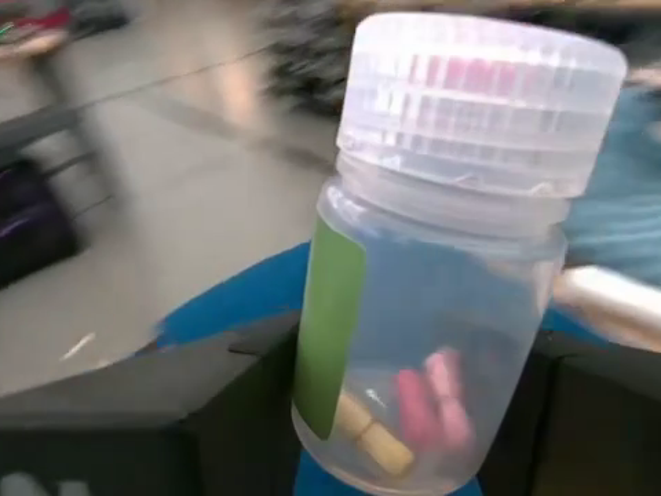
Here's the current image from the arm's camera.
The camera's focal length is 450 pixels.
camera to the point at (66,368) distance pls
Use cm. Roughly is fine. 147 centimeters from the camera.
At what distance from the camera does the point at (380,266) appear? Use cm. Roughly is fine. Maybe 7 centimeters.
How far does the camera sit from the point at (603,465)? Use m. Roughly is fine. Somewhere near 0.06 meters.
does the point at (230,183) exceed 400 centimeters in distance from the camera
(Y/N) N
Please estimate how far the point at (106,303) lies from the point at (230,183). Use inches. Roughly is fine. I'd say 37 inches.
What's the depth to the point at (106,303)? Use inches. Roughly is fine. About 68 inches.
